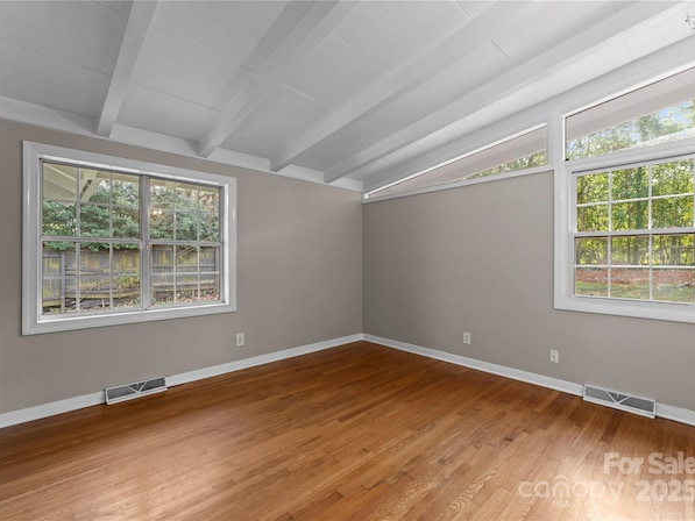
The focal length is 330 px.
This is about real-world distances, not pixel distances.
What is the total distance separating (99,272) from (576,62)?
4.64 meters

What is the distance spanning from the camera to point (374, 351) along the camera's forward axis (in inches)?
181

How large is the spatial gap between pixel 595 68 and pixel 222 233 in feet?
13.1

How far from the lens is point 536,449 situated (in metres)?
2.22

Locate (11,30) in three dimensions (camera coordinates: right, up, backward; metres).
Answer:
(-2.04, 1.39, -2.02)

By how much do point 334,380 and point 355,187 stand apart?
2.93 metres

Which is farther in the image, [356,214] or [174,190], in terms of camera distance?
[356,214]

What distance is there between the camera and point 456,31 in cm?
229

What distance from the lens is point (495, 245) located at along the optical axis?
12.2 ft

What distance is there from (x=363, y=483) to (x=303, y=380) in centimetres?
170

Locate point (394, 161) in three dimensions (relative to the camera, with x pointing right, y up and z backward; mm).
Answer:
(644, 1368, -4520)

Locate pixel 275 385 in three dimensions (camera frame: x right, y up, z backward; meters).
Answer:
(-0.73, -1.28, -3.37)

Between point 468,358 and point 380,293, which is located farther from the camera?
point 380,293

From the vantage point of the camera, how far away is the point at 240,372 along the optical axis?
12.3 feet

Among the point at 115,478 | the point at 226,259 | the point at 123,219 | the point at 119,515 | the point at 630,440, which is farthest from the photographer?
the point at 226,259

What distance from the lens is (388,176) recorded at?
192 inches

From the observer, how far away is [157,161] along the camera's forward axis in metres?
3.32

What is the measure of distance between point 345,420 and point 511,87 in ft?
10.5

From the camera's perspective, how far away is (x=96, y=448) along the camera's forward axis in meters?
2.27

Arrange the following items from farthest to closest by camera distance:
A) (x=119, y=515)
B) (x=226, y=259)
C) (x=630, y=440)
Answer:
(x=226, y=259) > (x=630, y=440) > (x=119, y=515)

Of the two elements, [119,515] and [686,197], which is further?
[686,197]

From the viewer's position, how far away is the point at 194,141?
354 centimetres

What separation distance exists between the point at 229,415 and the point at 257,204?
7.76 feet
